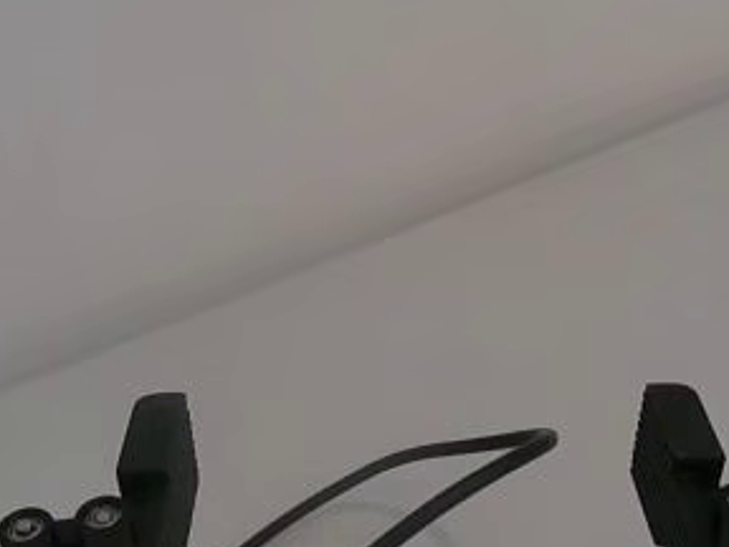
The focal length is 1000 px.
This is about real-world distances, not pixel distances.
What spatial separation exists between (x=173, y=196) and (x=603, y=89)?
24.6 centimetres

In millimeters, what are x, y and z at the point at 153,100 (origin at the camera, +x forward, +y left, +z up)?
(472, 98, 79)

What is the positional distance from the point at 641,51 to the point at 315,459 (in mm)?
316

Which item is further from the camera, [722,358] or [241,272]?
[241,272]

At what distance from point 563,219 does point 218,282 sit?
182mm

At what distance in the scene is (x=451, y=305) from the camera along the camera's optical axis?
0.46 metres

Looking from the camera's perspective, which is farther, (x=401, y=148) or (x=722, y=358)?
(x=401, y=148)

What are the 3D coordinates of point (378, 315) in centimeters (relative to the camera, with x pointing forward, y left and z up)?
(46.3, -0.7, -2.0)

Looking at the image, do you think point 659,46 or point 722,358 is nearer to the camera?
point 722,358

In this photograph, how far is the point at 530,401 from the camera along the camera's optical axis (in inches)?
15.24

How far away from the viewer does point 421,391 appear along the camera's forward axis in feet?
1.34

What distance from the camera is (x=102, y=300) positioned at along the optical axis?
19.94 inches

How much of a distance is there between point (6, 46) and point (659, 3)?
0.34 meters

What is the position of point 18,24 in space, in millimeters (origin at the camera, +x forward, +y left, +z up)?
(432, 145, 104)

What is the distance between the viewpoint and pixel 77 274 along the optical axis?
1.628 feet

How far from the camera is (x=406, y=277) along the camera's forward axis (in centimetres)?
48.8

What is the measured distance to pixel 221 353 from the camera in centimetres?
46.9

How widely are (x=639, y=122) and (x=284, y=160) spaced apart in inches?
8.50

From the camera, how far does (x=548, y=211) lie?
51.6cm

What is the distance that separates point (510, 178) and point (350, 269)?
0.393ft

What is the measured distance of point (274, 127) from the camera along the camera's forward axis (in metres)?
0.50
